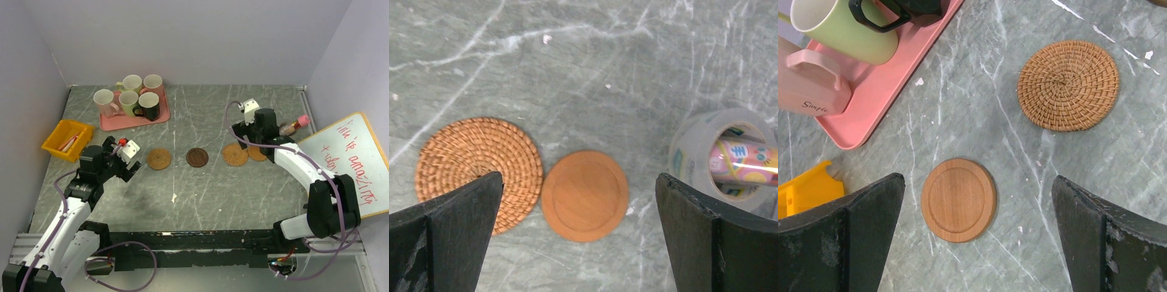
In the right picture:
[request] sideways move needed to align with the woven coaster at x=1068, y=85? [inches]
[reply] Right: 3.4 inches.
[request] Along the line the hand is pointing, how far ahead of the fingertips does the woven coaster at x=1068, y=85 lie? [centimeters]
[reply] 13.2 centimeters.
